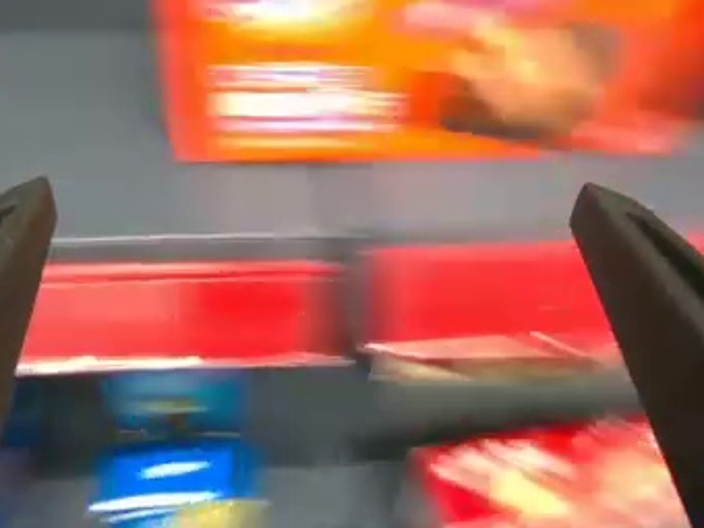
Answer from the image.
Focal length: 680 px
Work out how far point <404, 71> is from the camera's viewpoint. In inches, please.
Approximately 9.5in
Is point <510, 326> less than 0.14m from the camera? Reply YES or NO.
NO
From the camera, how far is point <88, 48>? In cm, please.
Approximately 30.4cm
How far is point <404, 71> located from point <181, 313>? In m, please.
Approximately 0.118m
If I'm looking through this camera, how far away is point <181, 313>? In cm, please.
Approximately 24.0cm
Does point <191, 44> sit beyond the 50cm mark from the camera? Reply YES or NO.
NO
